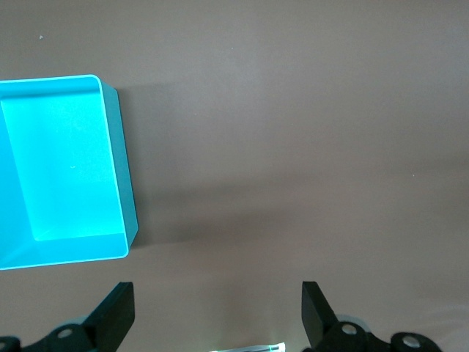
Tool tip up/down in camera frame to the bin at (122, 190) = up
the bin at (122, 190) offset from gripper (L/R) = 20.0 cm left
fingertips to the bin at (122, 190) along approach axis = 35.4 cm
